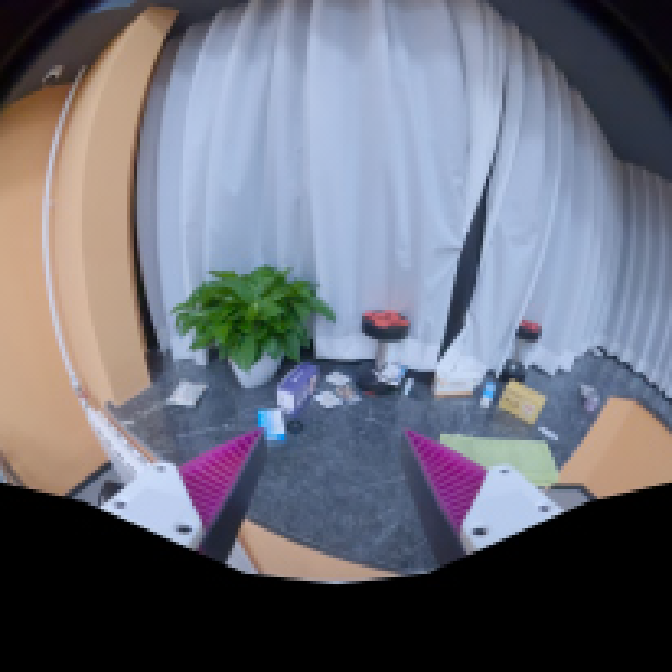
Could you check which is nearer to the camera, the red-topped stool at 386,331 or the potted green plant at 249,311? The potted green plant.
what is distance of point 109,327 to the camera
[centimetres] 65.6cm.
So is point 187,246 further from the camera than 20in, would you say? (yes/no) Yes.
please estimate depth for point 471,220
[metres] 0.794m.
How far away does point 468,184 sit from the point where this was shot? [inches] 28.3in.
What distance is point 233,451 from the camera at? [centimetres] 12.0cm.
